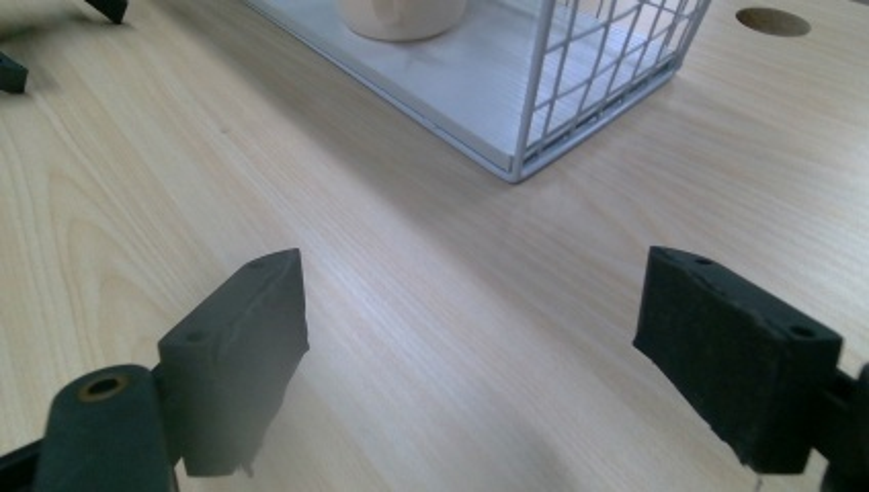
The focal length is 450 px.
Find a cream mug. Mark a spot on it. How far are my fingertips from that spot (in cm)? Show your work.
Where the fingertips would meet: pixel (468, 271), depth ≈ 11.2 cm
Cream mug: pixel (408, 21), depth ≈ 25.5 cm
Ahead = object depth - fingertip depth = 25.5 - 11.2 = 14.3 cm
Right of the fingertips ≈ -2.3 cm
Down from the fingertips ≈ -13.5 cm
Distance = sqrt(ahead^2 + right^2 + down^2) = sqrt(14.3^2 + (-2.3)^2 + (-13.5)^2) = 19.8 cm
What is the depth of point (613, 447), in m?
0.138
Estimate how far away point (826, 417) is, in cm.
6.5
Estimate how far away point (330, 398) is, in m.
0.147
